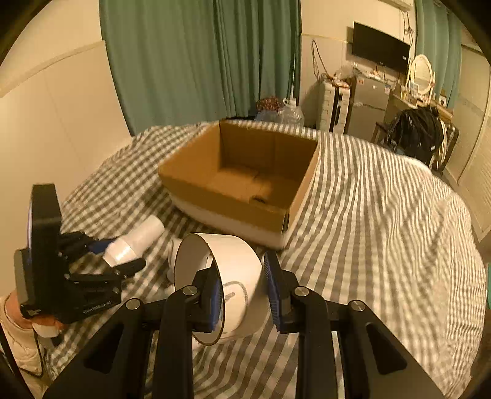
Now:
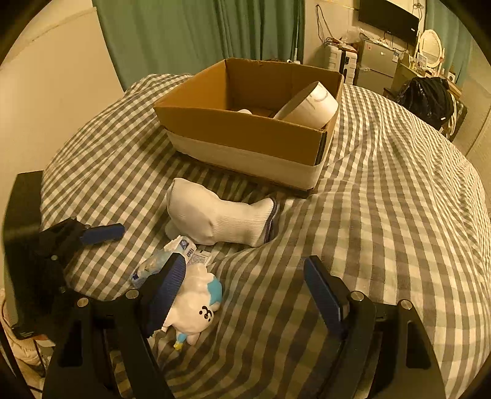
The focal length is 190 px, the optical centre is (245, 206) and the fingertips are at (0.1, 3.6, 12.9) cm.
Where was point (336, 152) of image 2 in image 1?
[312, 209]
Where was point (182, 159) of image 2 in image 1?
[180, 214]
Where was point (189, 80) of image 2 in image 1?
[187, 144]
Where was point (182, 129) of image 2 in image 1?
[180, 196]
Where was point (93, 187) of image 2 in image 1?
[108, 233]
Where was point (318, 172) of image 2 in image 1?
[289, 233]
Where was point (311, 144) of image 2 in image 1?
[277, 222]
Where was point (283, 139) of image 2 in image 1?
[256, 215]
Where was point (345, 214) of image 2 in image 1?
[299, 270]
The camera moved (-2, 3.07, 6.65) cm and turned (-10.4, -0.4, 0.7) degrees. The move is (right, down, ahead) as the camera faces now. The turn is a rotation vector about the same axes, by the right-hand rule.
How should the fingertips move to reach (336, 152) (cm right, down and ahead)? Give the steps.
Same point in image 1: (312, 209)
Lens distortion: too large to triangulate
Depth ~ 28.2 cm
Right of the camera ~ 15.2 cm
Down from the camera ~ -9.1 cm
Offset = (right, down, depth) - fingertips = (15.2, -9.1, 28.2) - (0.1, 3.6, 12.9) = (15.1, -12.7, 15.3) cm
Between the fingers? no
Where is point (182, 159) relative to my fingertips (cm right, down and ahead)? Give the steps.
Same point in image 1: (180, 214)
Lens distortion: too large to triangulate
Depth ~ 29.2 cm
Right of the camera ~ -10.3 cm
Down from the camera ~ -7.8 cm
Offset = (right, down, depth) - fingertips = (-10.3, -7.8, 29.2) - (0.1, 3.6, 12.9) = (-10.4, -11.4, 16.3) cm
Between the fingers? no
